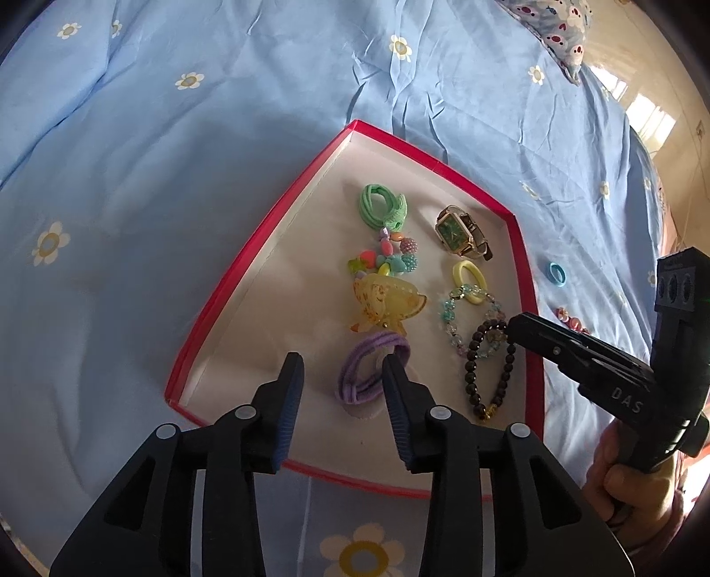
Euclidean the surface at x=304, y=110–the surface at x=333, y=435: 369 mm
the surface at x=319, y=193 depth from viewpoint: 200 mm
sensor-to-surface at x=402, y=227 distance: 214 mm
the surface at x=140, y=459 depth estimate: 49 mm
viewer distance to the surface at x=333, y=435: 120 mm
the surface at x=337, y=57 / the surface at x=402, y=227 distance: 316 mm
